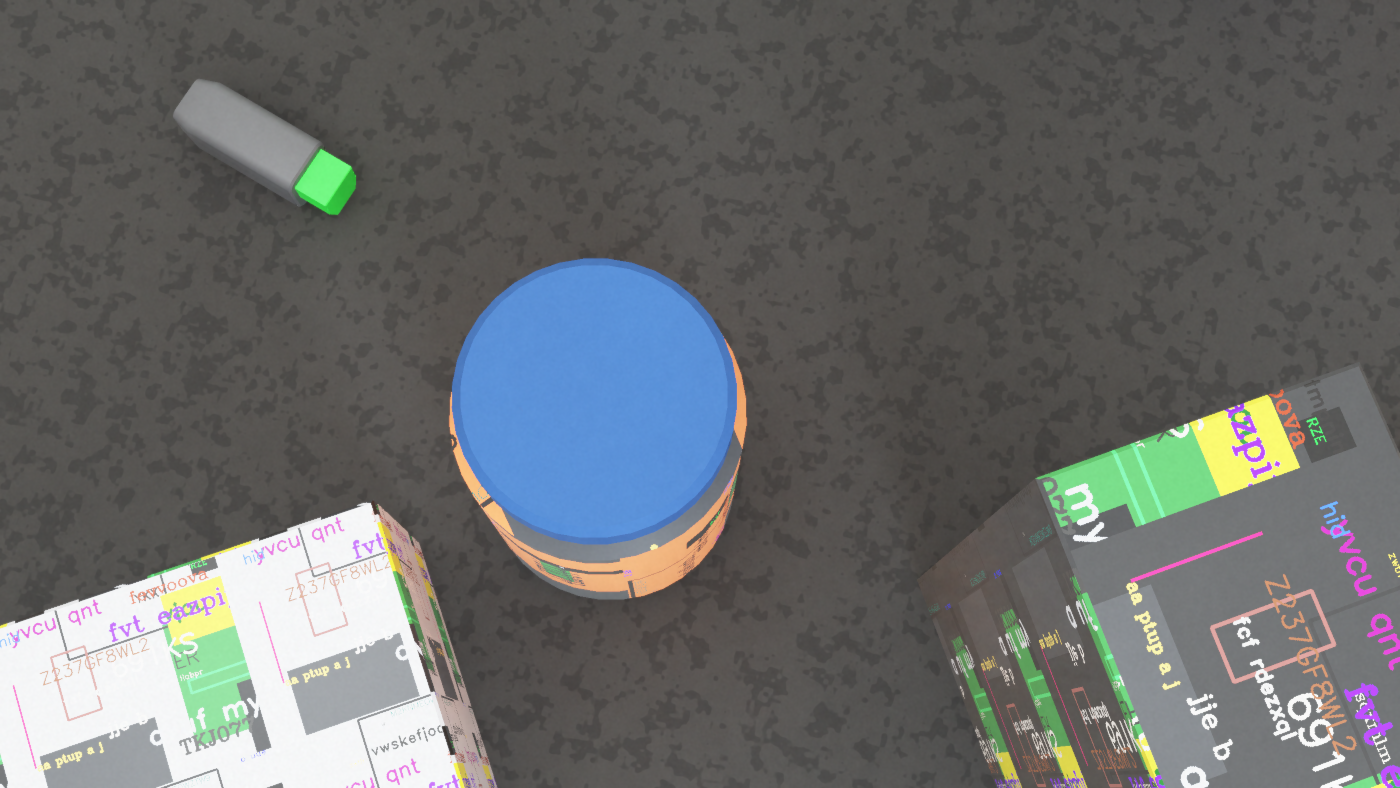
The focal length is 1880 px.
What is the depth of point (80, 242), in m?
0.51
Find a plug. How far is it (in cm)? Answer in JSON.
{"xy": [264, 147], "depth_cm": 50.0}
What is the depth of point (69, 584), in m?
0.49
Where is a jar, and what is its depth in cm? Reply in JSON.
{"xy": [600, 426], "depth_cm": 38.9}
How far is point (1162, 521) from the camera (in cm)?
33.0
